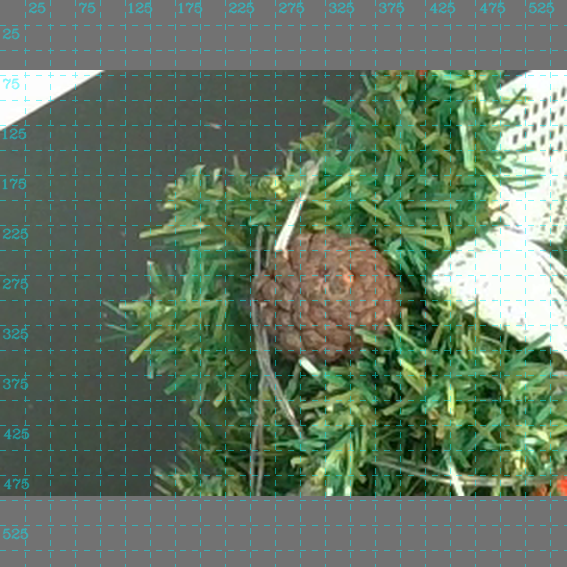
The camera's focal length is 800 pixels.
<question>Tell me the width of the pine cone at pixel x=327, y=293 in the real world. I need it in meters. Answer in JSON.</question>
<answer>{"estimate_m": 0.038}</answer>
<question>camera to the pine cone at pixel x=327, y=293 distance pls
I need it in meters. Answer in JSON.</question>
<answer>{"estimate_m": 0.208}</answer>
